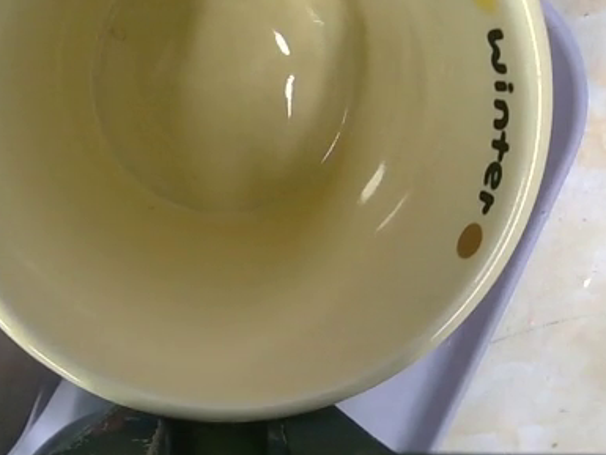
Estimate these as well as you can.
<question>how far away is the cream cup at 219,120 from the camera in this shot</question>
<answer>It's 14.3 cm away.</answer>
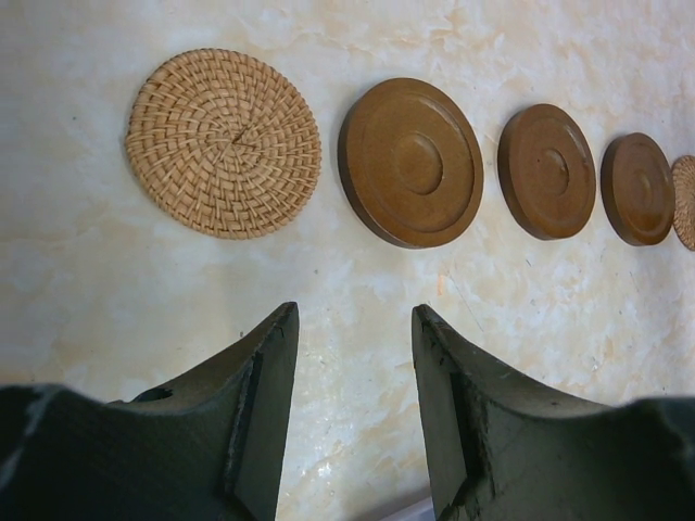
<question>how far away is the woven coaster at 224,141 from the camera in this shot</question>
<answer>It's 21.3 cm away.</answer>
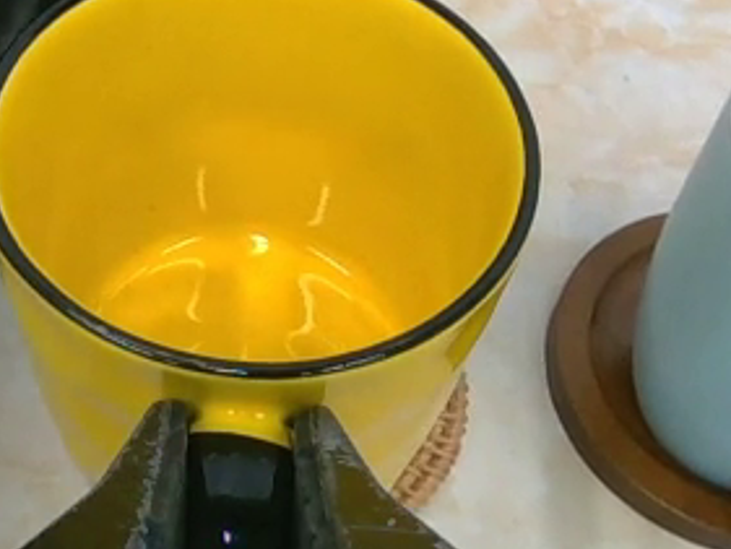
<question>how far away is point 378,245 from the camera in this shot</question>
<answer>It's 20.7 cm away.</answer>
